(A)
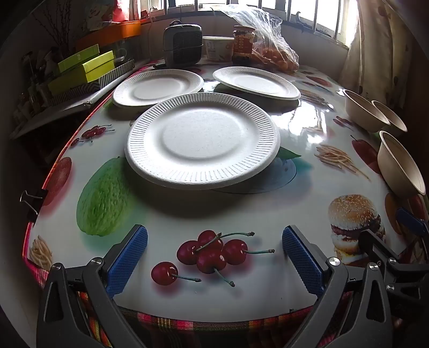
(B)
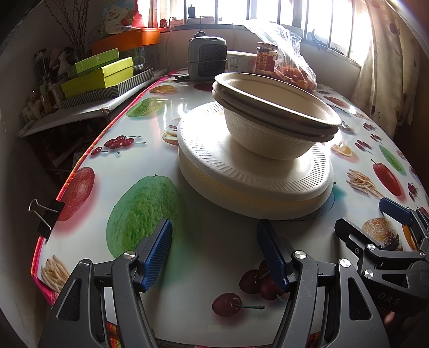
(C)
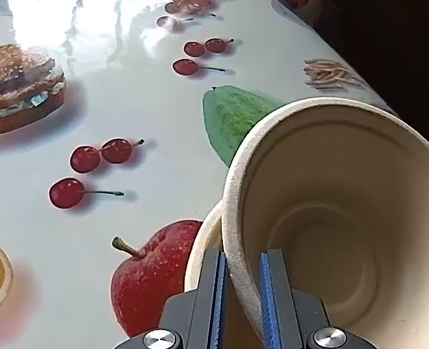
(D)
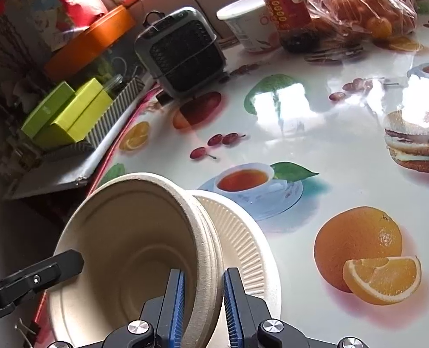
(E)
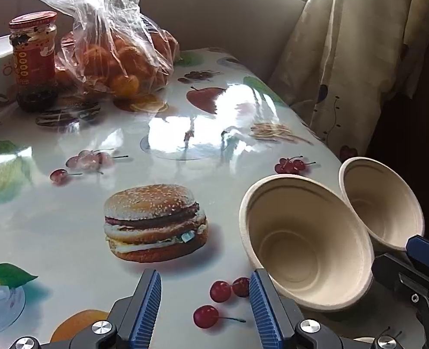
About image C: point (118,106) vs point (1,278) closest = Point (1,278).
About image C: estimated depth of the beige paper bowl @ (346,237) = 18.9 centimeters.
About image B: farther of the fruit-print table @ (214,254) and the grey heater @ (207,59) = The grey heater.
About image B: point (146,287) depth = 6.1 centimeters.
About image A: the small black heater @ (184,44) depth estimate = 32.0 centimeters.
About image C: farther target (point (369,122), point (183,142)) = Point (183,142).
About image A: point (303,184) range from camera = 14.0 centimeters.
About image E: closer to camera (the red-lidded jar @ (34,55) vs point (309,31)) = The red-lidded jar @ (34,55).
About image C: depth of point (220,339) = 8.6 centimeters.
